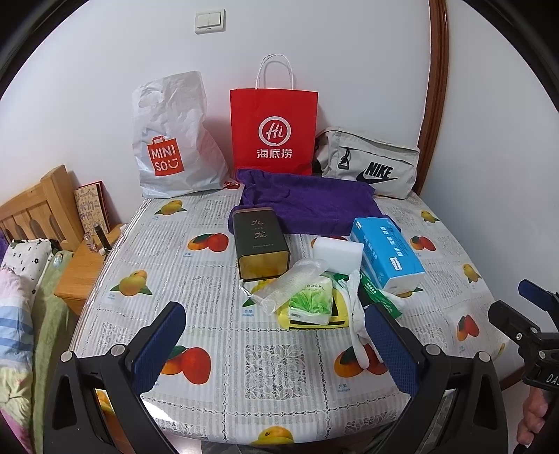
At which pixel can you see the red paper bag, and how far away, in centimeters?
[274,129], 51.1 centimeters

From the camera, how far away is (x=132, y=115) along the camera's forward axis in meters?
0.363

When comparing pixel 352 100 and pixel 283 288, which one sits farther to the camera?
pixel 352 100

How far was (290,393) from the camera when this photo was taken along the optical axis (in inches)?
8.57

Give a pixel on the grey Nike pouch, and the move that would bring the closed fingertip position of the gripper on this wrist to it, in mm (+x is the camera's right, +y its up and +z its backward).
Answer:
(370,171), offset (278, 242, -429)

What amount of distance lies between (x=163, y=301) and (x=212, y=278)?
3.73 inches

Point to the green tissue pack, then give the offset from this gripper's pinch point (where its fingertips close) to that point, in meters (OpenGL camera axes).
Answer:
(311,302), offset (0.045, -0.041, -0.131)

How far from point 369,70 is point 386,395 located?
2.768 ft

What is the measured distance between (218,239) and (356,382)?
1.162ft

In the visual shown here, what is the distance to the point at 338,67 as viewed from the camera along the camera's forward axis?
489mm

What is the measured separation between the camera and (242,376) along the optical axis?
0.232 meters

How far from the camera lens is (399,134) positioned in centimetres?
65.0

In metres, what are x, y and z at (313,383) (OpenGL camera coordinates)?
(0.048, -0.179, -0.228)

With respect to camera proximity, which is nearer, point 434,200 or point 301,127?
point 301,127

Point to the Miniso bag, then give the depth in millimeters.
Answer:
(171, 140), 409 millimeters

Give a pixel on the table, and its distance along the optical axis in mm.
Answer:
[196,279], 347 mm

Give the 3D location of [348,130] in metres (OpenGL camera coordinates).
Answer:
(0.209, 0.321, -0.531)

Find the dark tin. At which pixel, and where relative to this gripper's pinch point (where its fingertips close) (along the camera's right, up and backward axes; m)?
[260, 243], offset (-0.023, 0.034, -0.199)

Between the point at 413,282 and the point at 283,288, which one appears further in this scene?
the point at 413,282

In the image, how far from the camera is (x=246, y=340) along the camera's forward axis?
272 millimetres

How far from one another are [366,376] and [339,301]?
0.394 feet

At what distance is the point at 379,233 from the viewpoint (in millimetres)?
367

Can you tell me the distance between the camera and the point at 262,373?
0.237 meters
